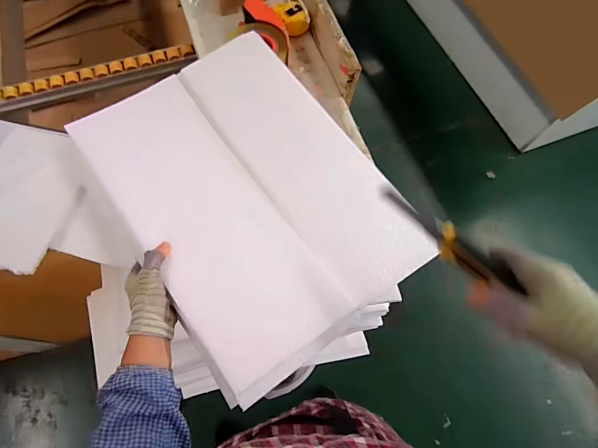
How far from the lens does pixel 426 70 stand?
70.49 inches

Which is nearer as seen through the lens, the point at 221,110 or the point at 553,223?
the point at 221,110

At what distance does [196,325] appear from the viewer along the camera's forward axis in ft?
1.457

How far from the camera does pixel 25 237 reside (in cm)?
55.7

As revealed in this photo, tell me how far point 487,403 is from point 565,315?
1222 mm

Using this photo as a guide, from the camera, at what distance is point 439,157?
6.057 feet

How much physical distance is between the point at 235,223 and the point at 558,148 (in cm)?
178.0

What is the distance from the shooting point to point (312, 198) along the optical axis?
54.2 centimetres

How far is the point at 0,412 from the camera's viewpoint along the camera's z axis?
1180mm

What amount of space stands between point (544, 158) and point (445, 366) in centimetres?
109.2

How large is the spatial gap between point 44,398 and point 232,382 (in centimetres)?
123.2

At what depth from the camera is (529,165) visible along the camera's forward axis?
1.769 m

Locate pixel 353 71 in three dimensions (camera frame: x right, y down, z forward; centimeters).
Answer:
(9.2, -26.3, 64.5)

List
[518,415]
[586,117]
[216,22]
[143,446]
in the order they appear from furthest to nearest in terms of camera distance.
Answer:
[586,117], [518,415], [216,22], [143,446]

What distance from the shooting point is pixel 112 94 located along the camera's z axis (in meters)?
0.731

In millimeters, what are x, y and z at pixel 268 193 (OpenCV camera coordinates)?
(-46, -46, 547)

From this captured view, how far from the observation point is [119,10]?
154.0 cm

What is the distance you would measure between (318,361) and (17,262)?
0.726m

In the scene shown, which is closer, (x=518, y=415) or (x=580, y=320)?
(x=580, y=320)

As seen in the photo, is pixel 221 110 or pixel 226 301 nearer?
pixel 226 301

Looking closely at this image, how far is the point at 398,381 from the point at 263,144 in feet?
3.763

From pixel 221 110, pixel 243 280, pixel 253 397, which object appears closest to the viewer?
pixel 253 397

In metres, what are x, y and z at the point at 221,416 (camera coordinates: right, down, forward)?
(-0.259, 0.639, 1.205)
